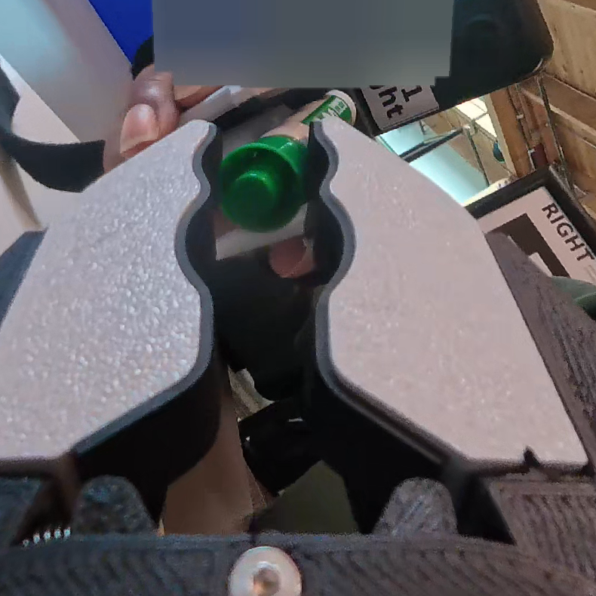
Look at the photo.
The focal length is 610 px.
In camera coordinates, the spot at (173, 109) has a depth of 6.7 inches.
Measured from the camera, the spot at (338, 143) sits behind the spot at (417, 459) by 1.6 inches.
The spot at (508, 207) and the spot at (373, 465) sit about 34.6 inches from each other.
